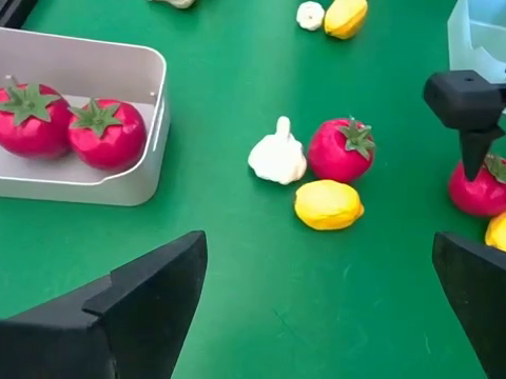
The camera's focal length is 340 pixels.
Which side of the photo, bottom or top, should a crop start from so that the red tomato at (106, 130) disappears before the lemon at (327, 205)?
top

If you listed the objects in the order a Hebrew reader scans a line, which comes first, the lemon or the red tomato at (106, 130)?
the lemon

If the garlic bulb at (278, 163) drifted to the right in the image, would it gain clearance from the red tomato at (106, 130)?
yes

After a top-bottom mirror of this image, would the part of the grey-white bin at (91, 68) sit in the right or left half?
left

